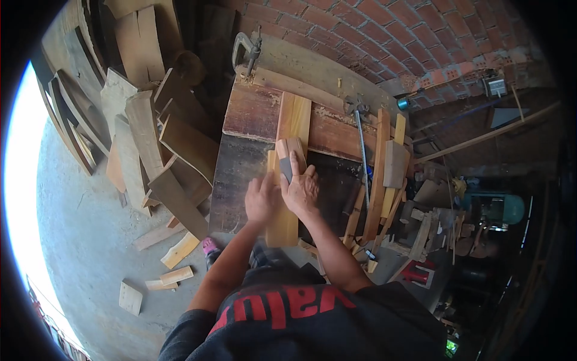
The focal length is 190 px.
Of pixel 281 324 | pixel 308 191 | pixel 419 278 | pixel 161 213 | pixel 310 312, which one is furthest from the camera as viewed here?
pixel 419 278

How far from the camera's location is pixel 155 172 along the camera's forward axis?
0.698m

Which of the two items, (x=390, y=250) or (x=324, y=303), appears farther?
(x=390, y=250)

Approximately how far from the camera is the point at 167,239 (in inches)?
39.70

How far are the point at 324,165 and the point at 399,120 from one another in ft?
1.534

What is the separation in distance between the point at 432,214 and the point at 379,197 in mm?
1152

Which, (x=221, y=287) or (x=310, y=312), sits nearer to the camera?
(x=310, y=312)

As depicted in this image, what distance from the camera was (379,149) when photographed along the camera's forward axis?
659mm

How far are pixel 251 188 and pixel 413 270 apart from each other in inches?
95.67

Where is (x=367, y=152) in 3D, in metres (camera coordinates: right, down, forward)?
(0.303, -0.109, 0.660)

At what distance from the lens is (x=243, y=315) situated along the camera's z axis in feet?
0.583

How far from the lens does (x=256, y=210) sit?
1.560ft

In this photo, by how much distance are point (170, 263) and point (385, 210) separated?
1.357m

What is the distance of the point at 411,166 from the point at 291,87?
0.716 m

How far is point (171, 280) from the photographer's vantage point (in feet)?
3.234

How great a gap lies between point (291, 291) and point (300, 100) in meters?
0.503

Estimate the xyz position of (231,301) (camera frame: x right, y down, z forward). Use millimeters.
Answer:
(-82, 172, 215)

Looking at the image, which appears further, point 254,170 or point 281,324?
point 254,170

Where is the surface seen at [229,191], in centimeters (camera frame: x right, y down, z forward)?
(-16.2, 2.9, 48.6)

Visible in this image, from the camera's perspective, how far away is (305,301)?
223 millimetres

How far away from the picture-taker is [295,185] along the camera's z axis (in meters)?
0.451

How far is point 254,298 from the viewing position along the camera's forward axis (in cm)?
21.7

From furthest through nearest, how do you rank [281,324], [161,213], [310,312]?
[161,213]
[310,312]
[281,324]
